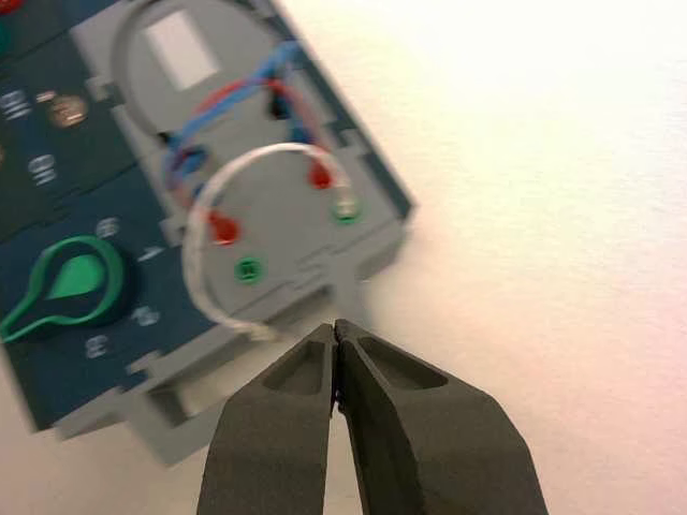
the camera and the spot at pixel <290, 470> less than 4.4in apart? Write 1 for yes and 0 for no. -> 1
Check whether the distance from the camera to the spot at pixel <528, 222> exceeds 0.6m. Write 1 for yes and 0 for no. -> 0
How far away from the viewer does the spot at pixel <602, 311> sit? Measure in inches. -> 11.7in
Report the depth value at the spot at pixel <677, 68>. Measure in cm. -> 32.9cm
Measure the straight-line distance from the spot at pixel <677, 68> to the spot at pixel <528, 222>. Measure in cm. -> 15.3cm
